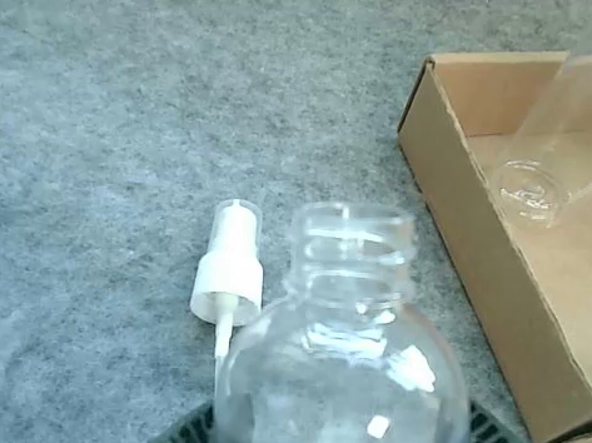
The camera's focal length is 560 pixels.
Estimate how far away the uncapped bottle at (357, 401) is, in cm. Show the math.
True size ≈ 5.1 cm
Endpoints: (219, 398), (468, 404)
Size in the image = sqrt((468 - 219)^2 + (404 - 398)^2) = 249 px
Distance = focal length * true size / size in the image = 560 * 5.1 / 249 = 11.5 cm
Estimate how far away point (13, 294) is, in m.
0.184
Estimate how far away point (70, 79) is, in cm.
23.9
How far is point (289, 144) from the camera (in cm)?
24.1
